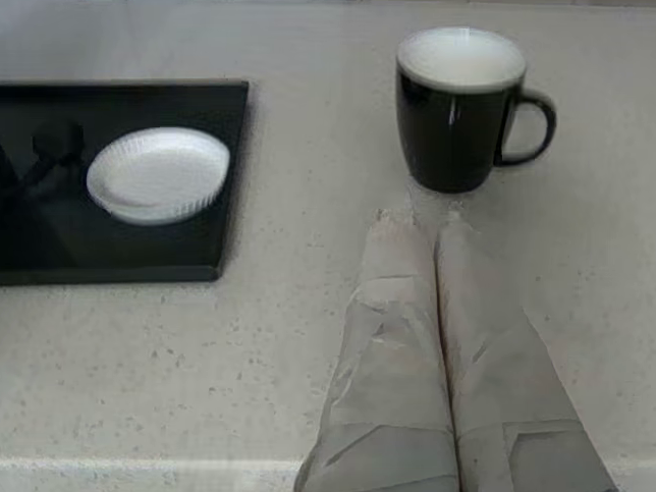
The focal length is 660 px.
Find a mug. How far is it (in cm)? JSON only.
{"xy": [461, 109], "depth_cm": 42.4}
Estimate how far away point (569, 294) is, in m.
0.421
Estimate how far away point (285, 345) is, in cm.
38.2
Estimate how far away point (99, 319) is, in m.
0.390
